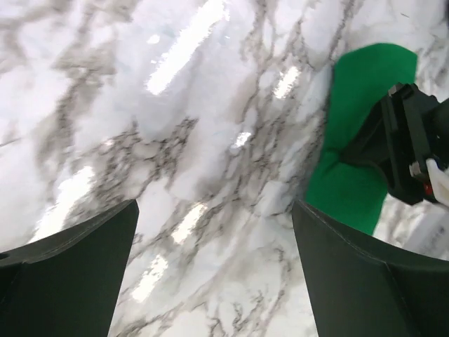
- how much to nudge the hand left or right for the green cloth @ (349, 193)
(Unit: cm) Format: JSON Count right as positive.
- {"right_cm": 12.5}
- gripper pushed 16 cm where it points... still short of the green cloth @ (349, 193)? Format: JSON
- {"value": false}
